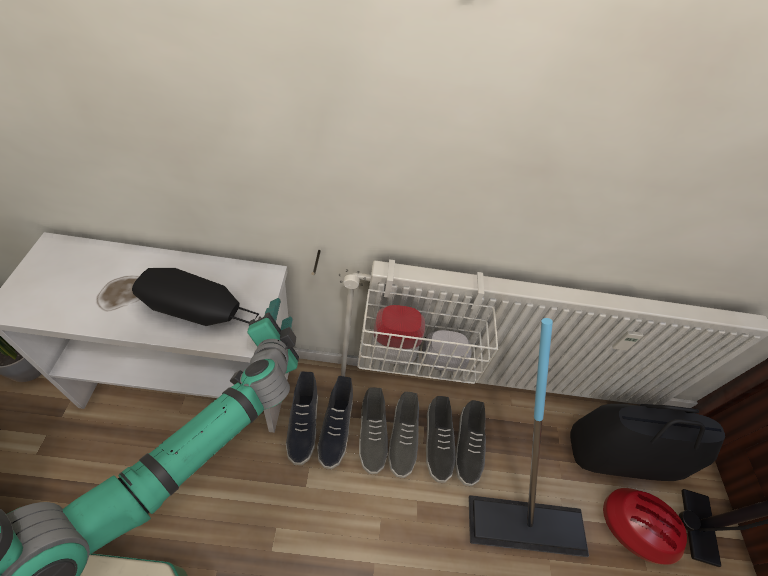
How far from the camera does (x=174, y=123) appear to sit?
950mm

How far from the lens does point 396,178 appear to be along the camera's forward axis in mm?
1014

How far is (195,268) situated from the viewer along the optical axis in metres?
1.229

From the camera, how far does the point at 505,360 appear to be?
1.426 m

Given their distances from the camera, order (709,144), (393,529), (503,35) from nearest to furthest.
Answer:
(503,35) → (709,144) → (393,529)

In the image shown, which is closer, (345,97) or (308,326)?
(345,97)

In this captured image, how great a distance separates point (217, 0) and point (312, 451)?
1.268m

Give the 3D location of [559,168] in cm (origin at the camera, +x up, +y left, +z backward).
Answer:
(25.6, -37.7, -95.7)

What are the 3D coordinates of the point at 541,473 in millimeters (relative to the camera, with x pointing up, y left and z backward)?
(-644, -547, -1548)

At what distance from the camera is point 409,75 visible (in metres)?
0.827

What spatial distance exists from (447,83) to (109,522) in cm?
89.2

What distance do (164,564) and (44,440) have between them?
0.673 meters

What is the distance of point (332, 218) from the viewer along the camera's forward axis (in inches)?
44.47

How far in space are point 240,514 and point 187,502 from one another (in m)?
0.167

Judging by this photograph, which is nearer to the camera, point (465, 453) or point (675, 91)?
point (675, 91)

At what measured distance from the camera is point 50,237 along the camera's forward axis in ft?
4.052

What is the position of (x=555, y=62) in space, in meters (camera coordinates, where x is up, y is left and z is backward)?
(0.398, -0.303, -0.787)

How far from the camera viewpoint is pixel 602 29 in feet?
2.426

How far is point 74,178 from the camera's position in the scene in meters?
1.097

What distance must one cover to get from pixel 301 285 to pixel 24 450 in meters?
1.021

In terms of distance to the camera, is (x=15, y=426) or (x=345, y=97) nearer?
(x=345, y=97)

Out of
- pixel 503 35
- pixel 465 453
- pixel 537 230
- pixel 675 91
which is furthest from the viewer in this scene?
pixel 465 453

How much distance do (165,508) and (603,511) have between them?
1.406 m
